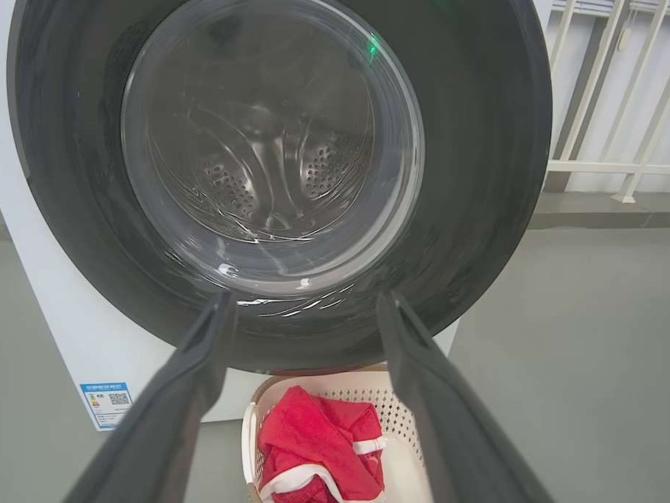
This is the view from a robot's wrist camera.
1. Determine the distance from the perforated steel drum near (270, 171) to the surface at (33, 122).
~24.0 centimetres
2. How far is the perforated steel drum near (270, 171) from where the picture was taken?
~43.0 centimetres
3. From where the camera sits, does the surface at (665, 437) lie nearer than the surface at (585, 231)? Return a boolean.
True
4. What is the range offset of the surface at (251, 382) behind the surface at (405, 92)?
~18.8 centimetres
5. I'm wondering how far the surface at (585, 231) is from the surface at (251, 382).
~136.5 centimetres
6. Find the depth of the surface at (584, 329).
~91.5 centimetres
